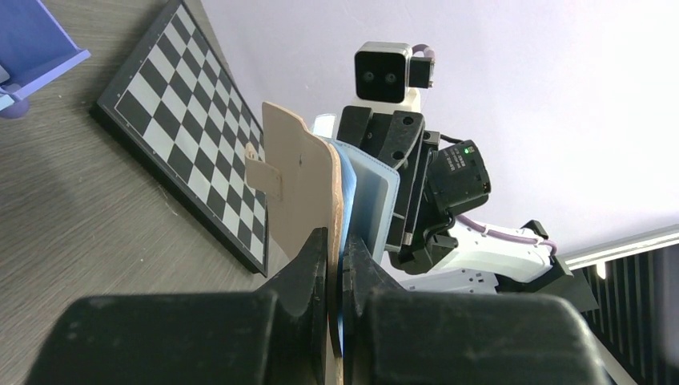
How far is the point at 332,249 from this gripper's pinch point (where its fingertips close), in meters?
0.03

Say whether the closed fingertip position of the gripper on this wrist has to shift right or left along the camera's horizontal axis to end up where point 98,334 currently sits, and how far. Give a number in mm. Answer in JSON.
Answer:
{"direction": "left", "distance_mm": 19}

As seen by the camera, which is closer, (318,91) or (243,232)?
(243,232)

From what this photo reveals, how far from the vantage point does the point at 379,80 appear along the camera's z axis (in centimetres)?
27.6

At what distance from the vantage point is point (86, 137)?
296 millimetres

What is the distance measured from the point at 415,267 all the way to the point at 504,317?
1.151 feet

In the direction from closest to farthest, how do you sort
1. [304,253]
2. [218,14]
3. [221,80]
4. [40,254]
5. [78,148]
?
[304,253] → [40,254] → [78,148] → [221,80] → [218,14]

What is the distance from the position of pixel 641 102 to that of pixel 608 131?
8.0 cm

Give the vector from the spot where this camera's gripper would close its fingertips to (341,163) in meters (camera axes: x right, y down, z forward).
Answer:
(0.004, -0.030, -0.013)

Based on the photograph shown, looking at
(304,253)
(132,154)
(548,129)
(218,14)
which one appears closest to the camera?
(304,253)

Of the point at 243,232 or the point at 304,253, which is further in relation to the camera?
the point at 243,232

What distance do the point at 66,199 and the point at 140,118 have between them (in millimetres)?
112

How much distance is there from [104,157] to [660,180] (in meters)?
1.06

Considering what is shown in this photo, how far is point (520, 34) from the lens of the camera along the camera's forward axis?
26.76 inches

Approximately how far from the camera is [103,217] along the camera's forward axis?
288 millimetres

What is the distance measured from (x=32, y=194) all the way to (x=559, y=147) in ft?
2.90

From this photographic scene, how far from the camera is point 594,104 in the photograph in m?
0.73

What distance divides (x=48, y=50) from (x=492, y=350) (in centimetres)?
29.3

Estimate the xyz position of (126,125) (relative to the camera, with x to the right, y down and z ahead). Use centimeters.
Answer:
(-19.7, -6.2, 31.6)

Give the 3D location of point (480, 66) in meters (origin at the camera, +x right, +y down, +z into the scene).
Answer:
(0.287, -0.258, 0.703)

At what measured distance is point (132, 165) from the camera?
340mm

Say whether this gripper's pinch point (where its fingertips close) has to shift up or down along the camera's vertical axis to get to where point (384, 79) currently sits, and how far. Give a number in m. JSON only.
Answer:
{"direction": "up", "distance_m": 0.109}

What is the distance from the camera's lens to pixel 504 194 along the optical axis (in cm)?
80.5

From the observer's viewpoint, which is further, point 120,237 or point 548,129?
point 548,129

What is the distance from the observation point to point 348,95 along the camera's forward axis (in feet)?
2.38

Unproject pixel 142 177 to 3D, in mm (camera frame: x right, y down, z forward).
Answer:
(-200, -16, 349)

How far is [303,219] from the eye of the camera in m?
0.16
